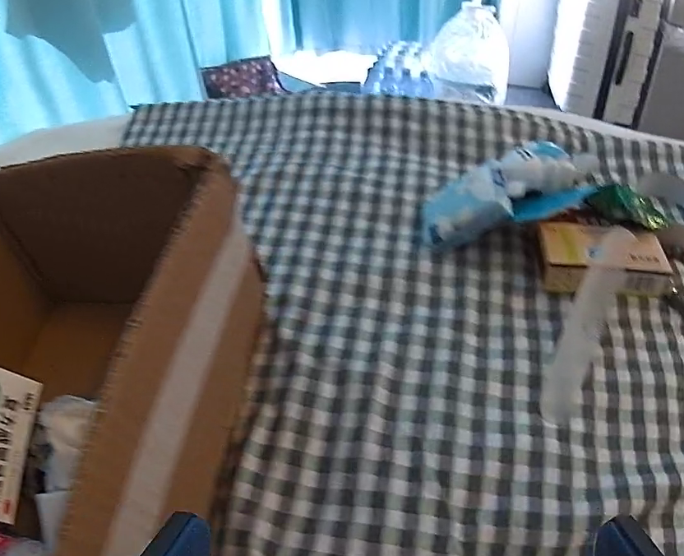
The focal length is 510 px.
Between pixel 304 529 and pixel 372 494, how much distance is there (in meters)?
0.045

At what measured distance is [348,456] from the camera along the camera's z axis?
29.3cm

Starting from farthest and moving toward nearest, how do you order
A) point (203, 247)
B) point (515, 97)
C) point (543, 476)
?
point (515, 97) > point (543, 476) > point (203, 247)

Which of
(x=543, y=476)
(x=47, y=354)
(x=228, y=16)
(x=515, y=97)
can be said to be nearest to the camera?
(x=543, y=476)

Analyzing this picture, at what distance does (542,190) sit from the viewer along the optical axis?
15.50 inches

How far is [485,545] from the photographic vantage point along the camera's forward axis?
249 millimetres

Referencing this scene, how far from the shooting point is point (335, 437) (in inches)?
11.92

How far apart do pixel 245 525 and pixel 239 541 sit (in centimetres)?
1.0

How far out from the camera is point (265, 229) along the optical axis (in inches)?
17.08

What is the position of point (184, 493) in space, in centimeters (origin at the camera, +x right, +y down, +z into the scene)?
(-7.8, 9.9, 21.9)

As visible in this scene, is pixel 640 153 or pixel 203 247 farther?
pixel 640 153

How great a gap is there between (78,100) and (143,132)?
564mm

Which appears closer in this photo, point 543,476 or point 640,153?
point 543,476

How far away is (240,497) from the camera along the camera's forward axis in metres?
0.273

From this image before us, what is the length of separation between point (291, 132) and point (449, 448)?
364 millimetres

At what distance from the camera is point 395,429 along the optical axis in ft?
0.991

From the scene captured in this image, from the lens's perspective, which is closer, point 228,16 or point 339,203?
point 339,203

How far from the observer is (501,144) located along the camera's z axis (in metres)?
0.479

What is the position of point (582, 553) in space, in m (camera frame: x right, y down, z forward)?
(0.139, 0.157, 0.238)

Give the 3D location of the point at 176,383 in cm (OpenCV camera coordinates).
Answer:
(-7.6, 4.5, 21.9)

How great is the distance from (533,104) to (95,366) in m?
1.877

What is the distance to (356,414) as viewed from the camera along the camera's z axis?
0.312 m

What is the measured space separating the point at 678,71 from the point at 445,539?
1.820 meters
